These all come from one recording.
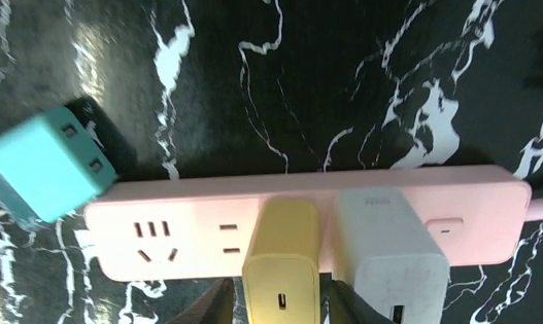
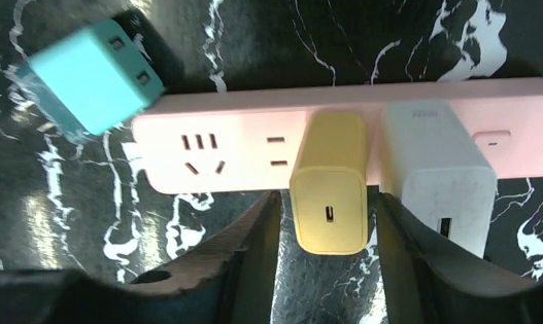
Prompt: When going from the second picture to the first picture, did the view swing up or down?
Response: Up.

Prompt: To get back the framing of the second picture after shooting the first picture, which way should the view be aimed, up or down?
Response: Down.

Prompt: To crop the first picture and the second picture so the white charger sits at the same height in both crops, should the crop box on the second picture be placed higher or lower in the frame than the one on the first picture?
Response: Higher.

